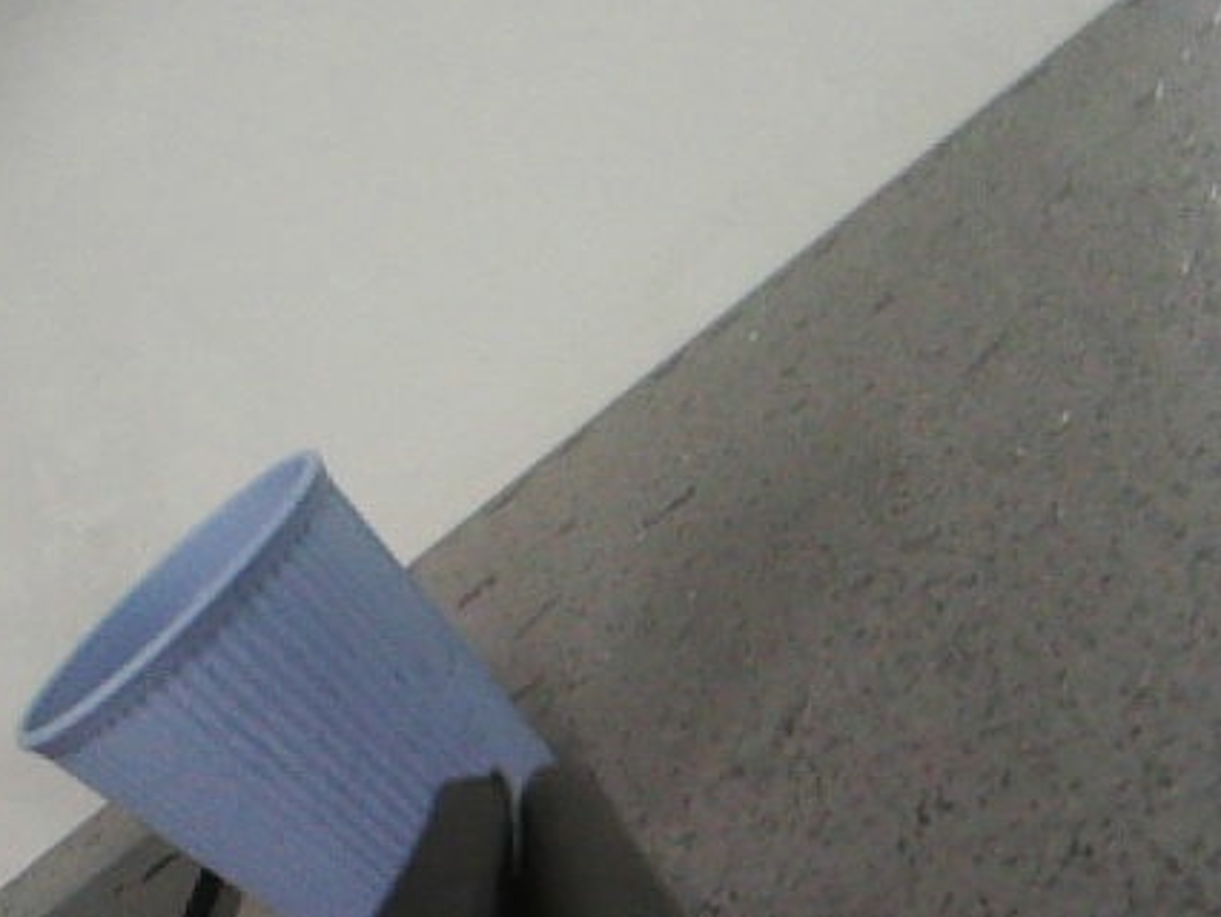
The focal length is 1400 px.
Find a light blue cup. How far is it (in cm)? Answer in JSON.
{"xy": [279, 703], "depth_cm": 25.7}
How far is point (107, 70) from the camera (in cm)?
53.1
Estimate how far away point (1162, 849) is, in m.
0.201
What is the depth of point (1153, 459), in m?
0.278
